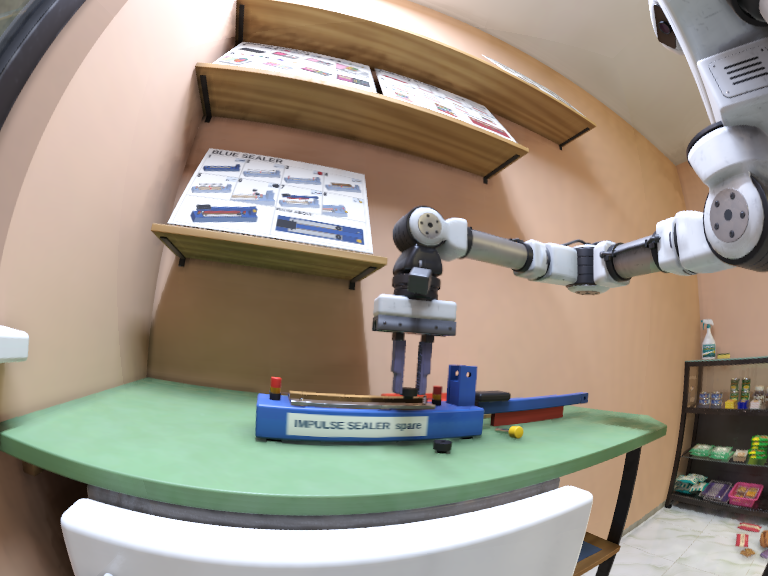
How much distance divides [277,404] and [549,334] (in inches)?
38.83

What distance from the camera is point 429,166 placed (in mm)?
1013

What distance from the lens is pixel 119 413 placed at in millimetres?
345

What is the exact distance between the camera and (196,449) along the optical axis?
0.997 feet

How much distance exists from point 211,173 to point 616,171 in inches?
72.48

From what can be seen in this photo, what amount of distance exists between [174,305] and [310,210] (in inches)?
16.01

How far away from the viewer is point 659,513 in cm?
127.2

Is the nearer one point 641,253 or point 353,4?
point 641,253

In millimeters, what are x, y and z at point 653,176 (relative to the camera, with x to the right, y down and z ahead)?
(1764, -730, 1648)

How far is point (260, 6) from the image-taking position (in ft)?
2.32

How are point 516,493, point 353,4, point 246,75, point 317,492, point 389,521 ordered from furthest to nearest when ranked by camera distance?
1. point 353,4
2. point 246,75
3. point 516,493
4. point 389,521
5. point 317,492

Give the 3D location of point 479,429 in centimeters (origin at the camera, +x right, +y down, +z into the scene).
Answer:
(15.0, 22.2, 48.7)

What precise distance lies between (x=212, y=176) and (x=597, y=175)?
160.4 cm

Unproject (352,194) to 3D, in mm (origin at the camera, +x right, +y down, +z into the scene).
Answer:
(-76, -225, 796)

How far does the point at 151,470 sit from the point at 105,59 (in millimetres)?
496

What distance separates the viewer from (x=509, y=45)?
4.321ft

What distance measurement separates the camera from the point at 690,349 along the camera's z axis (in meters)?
1.56

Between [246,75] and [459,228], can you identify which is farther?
[246,75]

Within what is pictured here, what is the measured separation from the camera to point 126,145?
41.7cm

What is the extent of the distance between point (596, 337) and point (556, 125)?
876mm

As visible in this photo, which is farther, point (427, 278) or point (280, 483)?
point (427, 278)

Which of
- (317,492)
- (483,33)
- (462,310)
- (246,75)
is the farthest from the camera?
(483,33)

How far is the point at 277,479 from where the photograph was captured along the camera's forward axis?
10.74 inches
